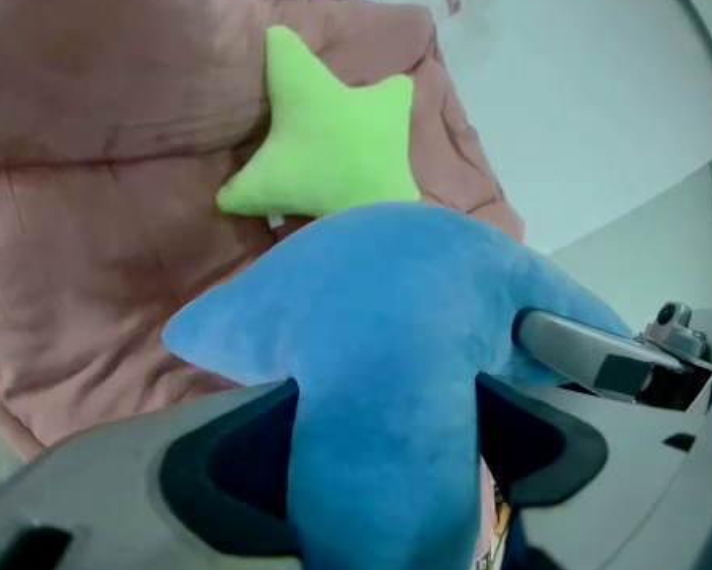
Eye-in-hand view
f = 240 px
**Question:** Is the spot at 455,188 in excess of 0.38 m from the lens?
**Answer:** Yes

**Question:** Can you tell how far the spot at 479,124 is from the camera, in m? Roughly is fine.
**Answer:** 0.76

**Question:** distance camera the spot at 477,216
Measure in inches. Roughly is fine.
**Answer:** 20

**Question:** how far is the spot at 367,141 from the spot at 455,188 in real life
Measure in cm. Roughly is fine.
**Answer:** 29

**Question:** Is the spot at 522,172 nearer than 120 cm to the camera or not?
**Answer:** Yes

